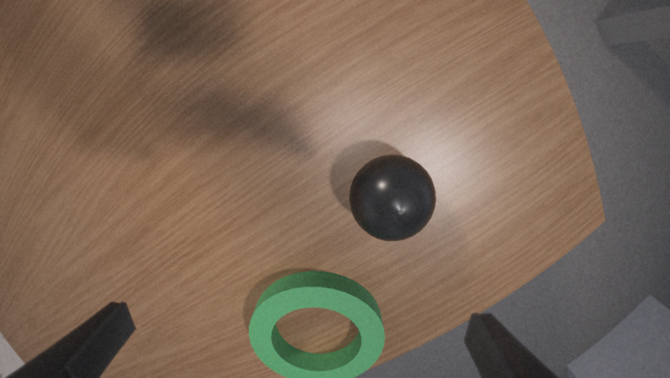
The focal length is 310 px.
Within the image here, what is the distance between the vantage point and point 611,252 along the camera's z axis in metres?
1.26

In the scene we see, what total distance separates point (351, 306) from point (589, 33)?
5.221ft

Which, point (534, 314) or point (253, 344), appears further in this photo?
point (534, 314)

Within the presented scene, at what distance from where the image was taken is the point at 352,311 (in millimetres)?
230

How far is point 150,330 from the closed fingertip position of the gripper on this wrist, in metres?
0.29

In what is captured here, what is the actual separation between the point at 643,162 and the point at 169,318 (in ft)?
6.79

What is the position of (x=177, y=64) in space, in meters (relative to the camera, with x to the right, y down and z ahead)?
(-0.120, -0.095, 0.205)

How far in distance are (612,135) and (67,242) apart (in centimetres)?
187.4

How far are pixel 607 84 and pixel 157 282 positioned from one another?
5.770 feet

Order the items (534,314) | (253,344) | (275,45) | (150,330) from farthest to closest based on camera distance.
1. (534,314)
2. (150,330)
3. (253,344)
4. (275,45)

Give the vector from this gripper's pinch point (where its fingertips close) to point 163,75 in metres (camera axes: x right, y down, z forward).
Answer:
(-0.119, -0.130, 0.126)

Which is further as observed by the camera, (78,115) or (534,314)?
(534,314)

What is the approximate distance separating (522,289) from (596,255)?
51.3 cm

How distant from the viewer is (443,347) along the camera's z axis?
1384mm

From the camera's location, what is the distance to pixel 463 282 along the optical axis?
25.1 centimetres

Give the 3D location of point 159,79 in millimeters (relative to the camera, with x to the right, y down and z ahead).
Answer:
(-137, -85, 208)

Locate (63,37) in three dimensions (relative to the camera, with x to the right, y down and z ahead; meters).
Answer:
(-0.258, -0.145, 0.193)

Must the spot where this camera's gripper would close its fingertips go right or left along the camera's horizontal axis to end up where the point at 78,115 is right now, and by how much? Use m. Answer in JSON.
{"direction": "left", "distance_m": 0.221}

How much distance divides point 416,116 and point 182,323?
0.938 ft

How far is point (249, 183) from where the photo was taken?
0.23 metres

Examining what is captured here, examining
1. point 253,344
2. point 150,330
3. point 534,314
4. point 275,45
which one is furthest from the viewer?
point 534,314

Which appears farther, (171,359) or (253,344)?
(171,359)

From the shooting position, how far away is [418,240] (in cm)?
24.0

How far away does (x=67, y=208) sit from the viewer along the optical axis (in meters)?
0.24

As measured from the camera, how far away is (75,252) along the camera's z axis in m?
0.25

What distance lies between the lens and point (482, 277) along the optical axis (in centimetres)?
25.0

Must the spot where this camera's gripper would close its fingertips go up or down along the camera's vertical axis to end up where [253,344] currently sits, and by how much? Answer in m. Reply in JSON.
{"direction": "down", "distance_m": 0.094}
